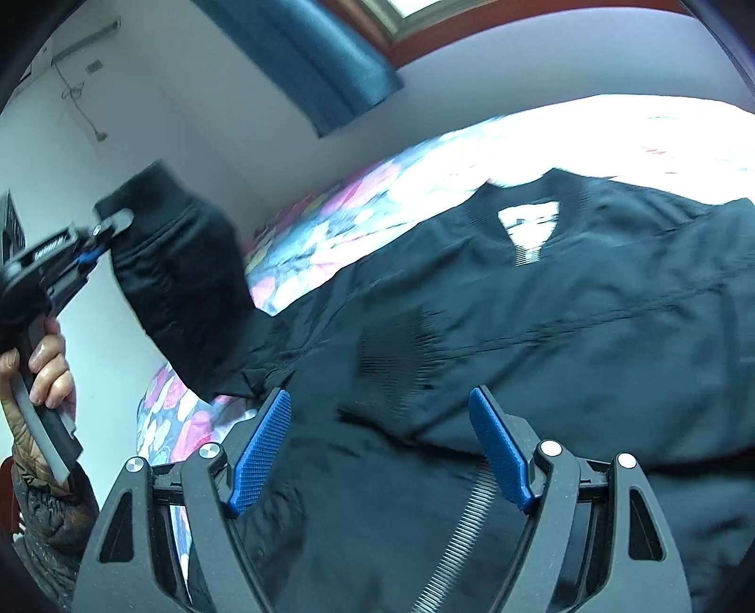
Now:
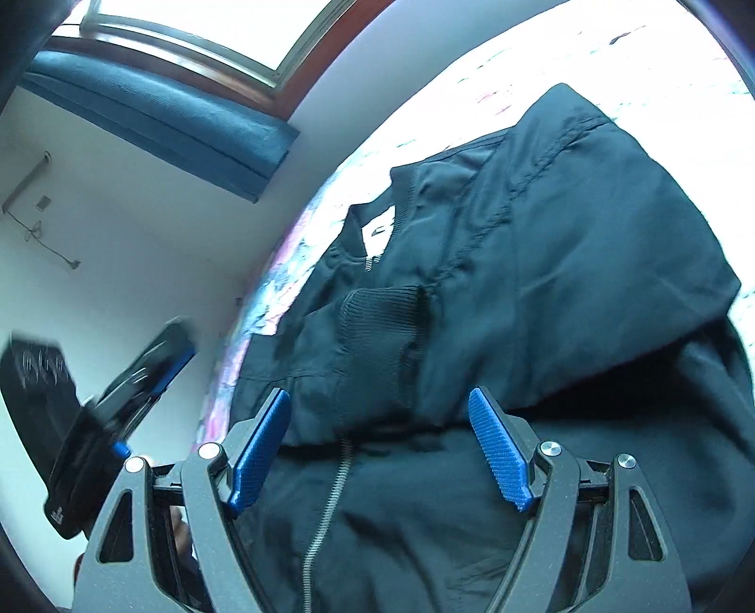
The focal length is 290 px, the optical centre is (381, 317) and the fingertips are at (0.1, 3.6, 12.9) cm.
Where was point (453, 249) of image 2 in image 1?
[658, 287]
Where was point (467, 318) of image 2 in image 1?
[675, 361]
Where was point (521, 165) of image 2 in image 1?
[729, 249]
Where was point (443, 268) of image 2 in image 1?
[645, 300]
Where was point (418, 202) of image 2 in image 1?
[593, 217]
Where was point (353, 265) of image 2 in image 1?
[492, 245]
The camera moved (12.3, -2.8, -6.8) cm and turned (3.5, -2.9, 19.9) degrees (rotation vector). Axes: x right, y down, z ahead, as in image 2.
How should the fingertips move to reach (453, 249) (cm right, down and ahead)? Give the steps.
Match in image 1: (658, 287)
Lens distortion: too large to triangulate
Depth ≈ 19.0 cm
Right of the camera ≈ 4.9 cm
Down from the camera ≈ -4.6 cm
From the fingertips = (right, down, depth) − fingertips = (4.9, -4.6, 19.0) − (0.1, 3.6, 12.9) = (4.8, -8.2, 6.1) cm
Between the fingers? no
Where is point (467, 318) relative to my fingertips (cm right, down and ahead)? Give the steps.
Match in image 1: (675, 361)
Lens distortion: too large to triangulate
Depth ≈ 15.9 cm
Right of the camera ≈ 4.9 cm
Down from the camera ≈ 0.0 cm
From the fingertips = (right, down, depth) − fingertips = (4.9, 0.0, 15.9) − (0.1, 3.6, 12.9) = (4.8, -3.6, 3.0) cm
Between the fingers? no
